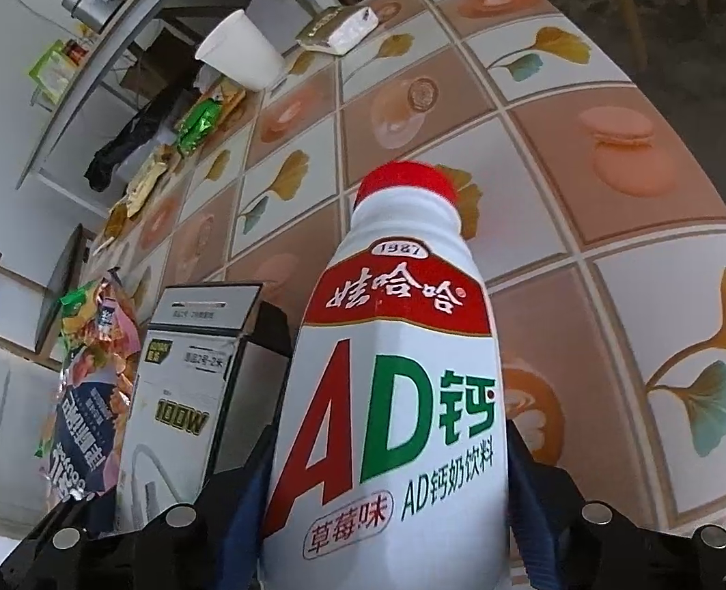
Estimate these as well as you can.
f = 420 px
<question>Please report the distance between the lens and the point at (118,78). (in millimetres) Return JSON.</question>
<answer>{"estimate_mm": 1556}</answer>
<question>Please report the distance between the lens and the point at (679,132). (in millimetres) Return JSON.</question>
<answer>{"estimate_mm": 601}</answer>
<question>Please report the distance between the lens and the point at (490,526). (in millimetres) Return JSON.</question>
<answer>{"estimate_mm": 78}</answer>
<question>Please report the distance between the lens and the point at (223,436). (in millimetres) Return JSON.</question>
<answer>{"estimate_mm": 157}</answer>
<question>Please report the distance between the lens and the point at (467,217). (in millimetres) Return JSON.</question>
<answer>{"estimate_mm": 179}</answer>
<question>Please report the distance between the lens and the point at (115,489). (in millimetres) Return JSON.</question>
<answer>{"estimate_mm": 182}</answer>
